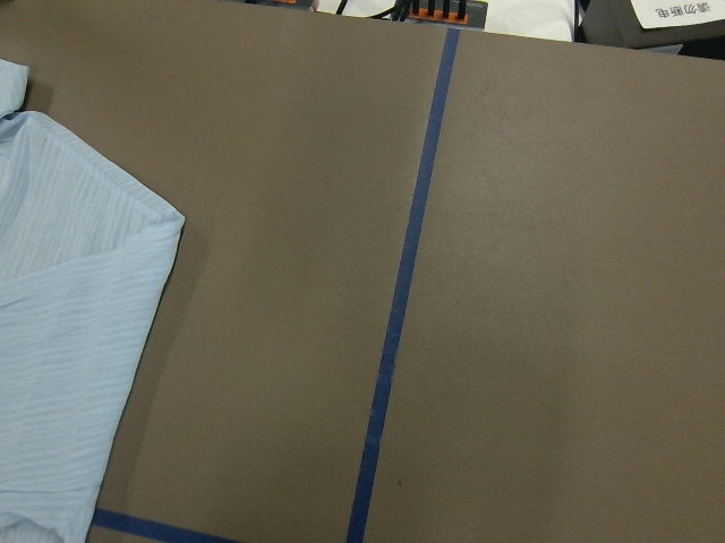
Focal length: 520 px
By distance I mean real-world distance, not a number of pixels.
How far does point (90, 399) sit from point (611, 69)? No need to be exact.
45 cm

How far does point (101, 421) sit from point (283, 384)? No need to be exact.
12 cm

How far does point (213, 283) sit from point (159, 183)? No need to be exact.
9 cm

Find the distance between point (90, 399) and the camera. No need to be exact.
35 cm

